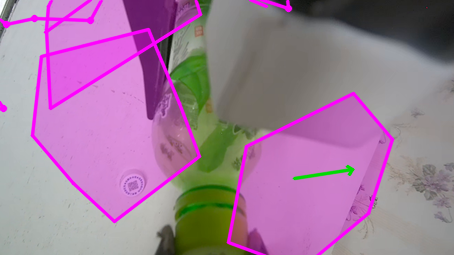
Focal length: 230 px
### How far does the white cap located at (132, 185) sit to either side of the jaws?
10.4 centimetres left.

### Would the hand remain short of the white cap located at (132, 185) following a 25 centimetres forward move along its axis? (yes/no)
No.

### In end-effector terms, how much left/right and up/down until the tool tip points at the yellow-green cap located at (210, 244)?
0.1 centimetres left and 1.2 centimetres up.

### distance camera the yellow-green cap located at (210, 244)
Roughly 8.2 centimetres.

